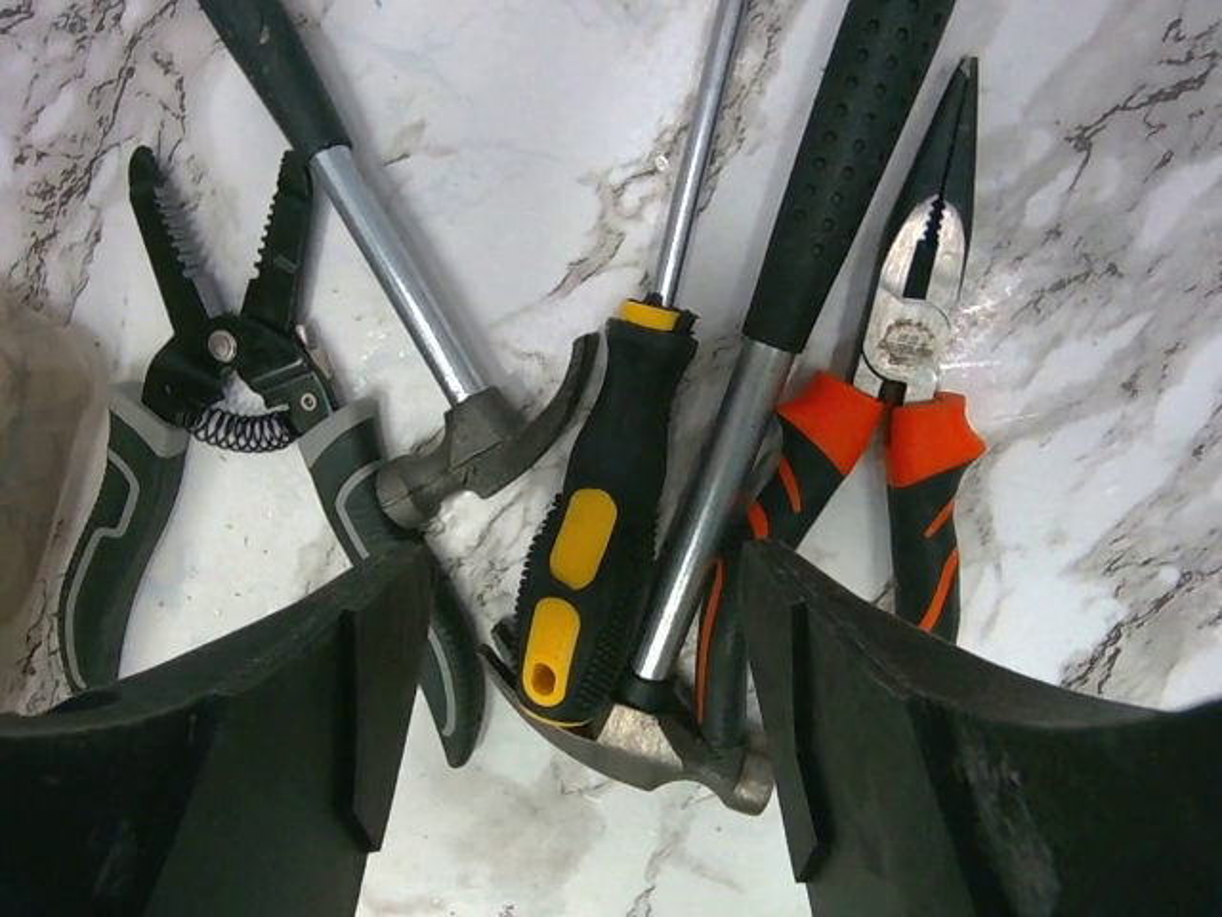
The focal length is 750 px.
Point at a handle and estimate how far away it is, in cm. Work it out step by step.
Pixel: (888, 39)
Endpoints: (801, 148), (878, 180)
Size in pixels = √((878 − 801)² + (180 − 148)²) = 83 px
Real size ≈ 1.7 cm
Depth = focal length × real size ÷ size in pixels = 750 × 1.7 ÷ 83 = 15.4 cm
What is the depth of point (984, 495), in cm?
17.8
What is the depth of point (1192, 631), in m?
0.18
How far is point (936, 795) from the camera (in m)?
0.06
